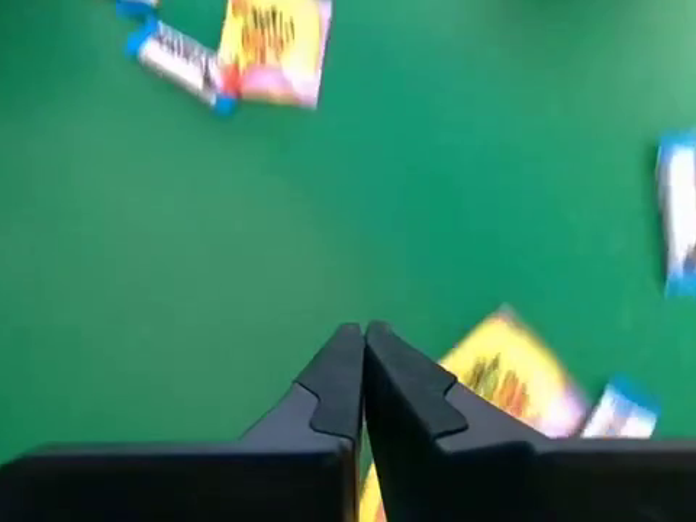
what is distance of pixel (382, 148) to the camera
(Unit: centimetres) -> ~32.1 cm
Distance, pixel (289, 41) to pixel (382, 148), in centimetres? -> ~10.3 cm
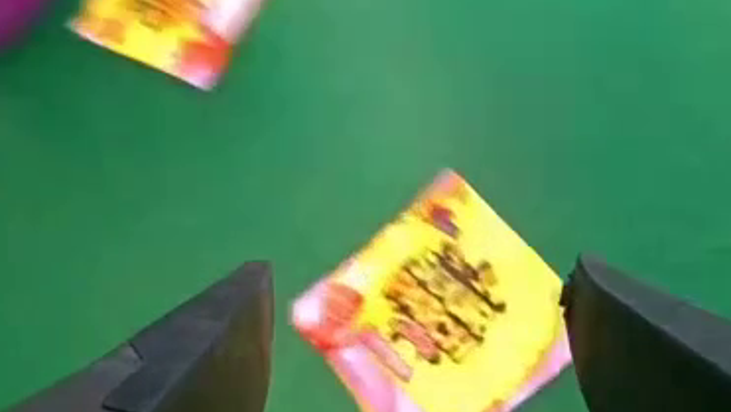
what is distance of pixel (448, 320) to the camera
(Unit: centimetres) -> ~22.7 cm
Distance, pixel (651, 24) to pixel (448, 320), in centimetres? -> ~13.4 cm
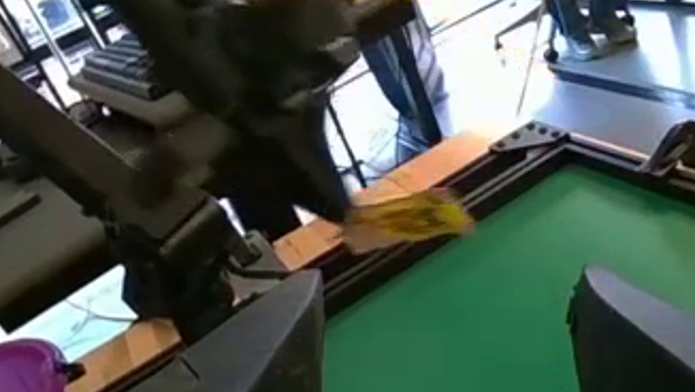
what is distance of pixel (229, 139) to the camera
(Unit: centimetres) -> ~38.1 cm
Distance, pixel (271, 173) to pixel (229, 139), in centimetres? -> ~3.7 cm
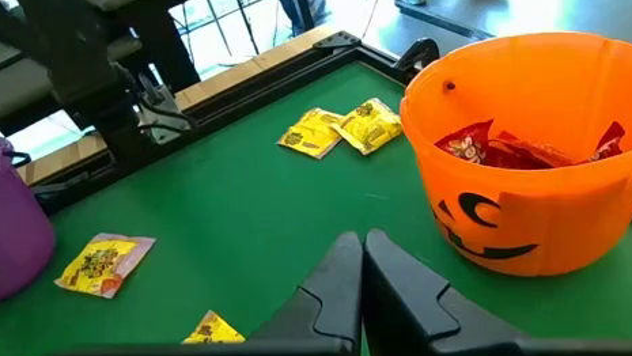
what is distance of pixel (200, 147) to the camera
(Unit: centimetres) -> ~62.2 cm
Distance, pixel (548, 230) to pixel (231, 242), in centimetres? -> ~30.1 cm
